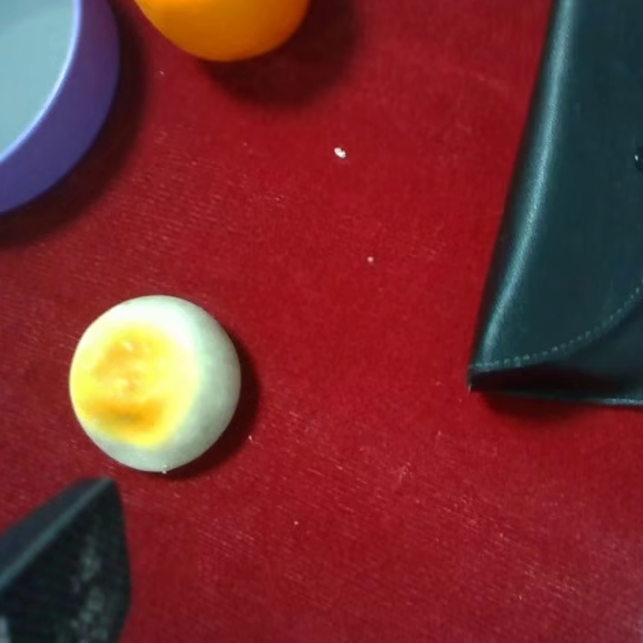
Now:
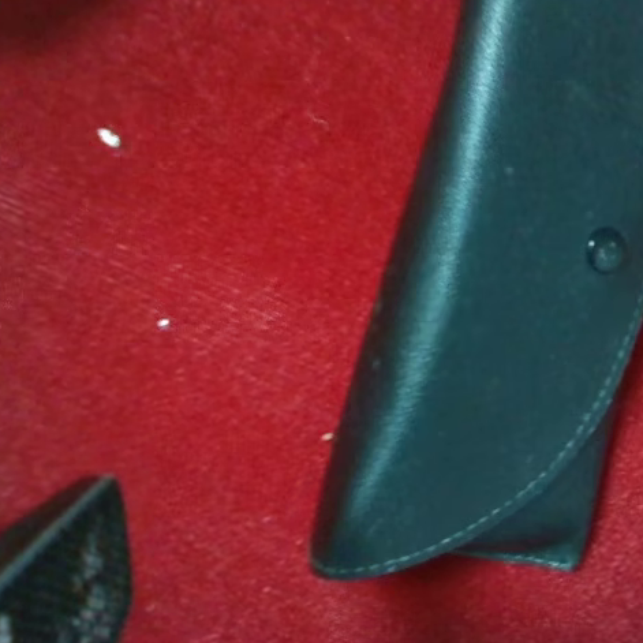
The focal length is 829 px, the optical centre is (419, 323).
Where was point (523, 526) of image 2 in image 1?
[612, 357]
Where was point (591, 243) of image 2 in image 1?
[637, 156]
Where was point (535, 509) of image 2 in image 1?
[619, 341]
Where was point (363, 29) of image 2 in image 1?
[492, 74]
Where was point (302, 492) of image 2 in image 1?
[461, 365]
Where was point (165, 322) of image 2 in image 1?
[371, 260]
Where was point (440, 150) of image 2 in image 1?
[537, 110]
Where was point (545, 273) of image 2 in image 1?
[608, 175]
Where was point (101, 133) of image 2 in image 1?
[335, 150]
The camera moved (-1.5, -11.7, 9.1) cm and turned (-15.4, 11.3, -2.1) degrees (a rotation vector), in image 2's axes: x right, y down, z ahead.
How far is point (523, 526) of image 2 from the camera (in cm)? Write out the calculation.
Same point in image 1: (612, 357)
Lens distortion: small
Corrected for the turn = (612, 357) rotated by (15.4, -11.3, 2.1) degrees = (450, 136)
Shift in y = 136 − 526 = -390 px
Pixels from centre = 136 − 323 = -187 px
Depth = (focal length × move down − pixels from centre × move ahead) ÷ shift = (829 × (-11.7) − (-187) × 9.1) ÷ (-390) = (-9699.3 − (-1701.7)) ÷ (-390) = -7997.6 ÷ (-390) = 20.5 cm
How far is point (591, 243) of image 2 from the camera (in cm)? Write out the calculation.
Same point in image 1: (637, 156)
Lens distortion: small
Corrected for the turn = (637, 156) rotated by (15.4, -11.3, 2.1) degrees = (491, -80)
Shift in y = -80 − 243 = -323 px
Pixels from centre = -80 − 323 = -403 px
Depth = (focal length × move down − pixels from centre × move ahead) ÷ shift = (829 × (-11.7) − (-403) × 9.1) ÷ (-323) = (-9699.3 − (-3667.3)) ÷ (-323) = -6032 ÷ (-323) = 18.7 cm
